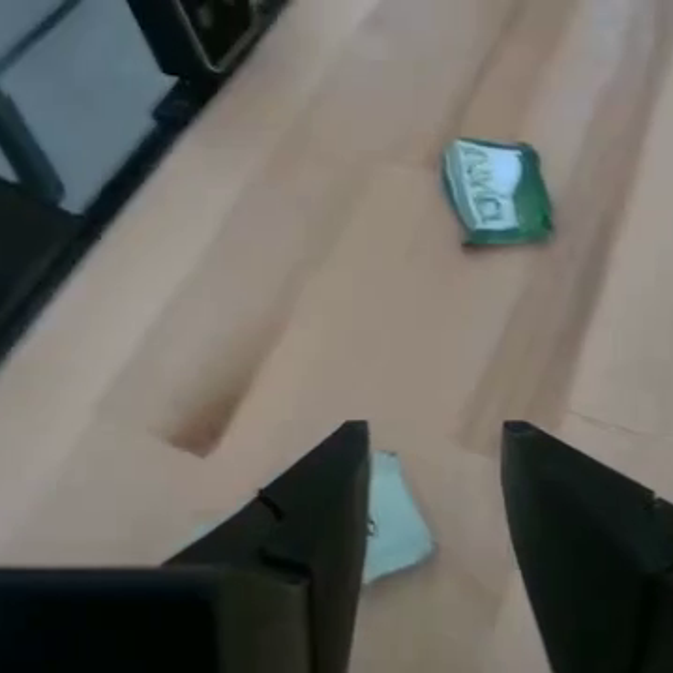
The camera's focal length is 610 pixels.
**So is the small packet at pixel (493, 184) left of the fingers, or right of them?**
right

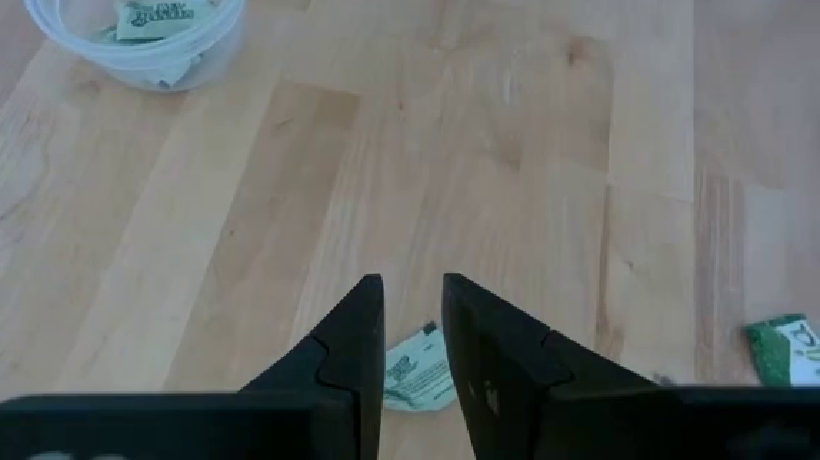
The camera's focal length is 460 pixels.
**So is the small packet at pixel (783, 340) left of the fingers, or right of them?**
right

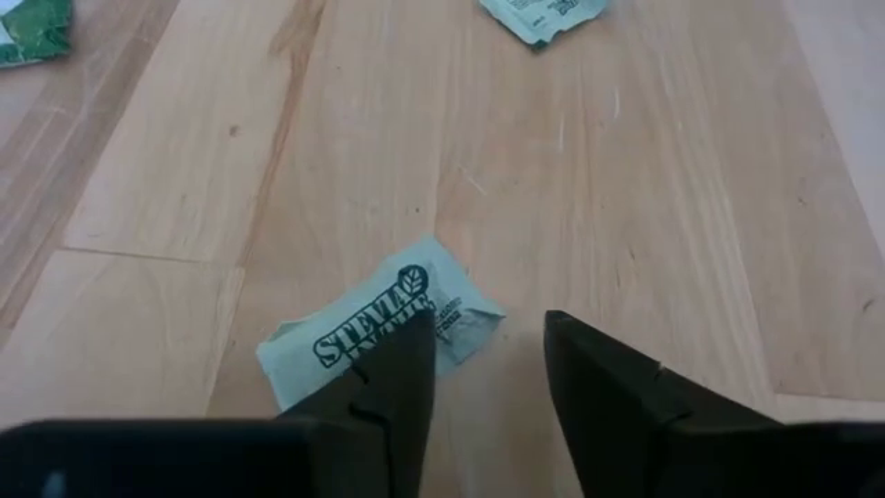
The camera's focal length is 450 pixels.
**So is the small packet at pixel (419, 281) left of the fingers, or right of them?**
left

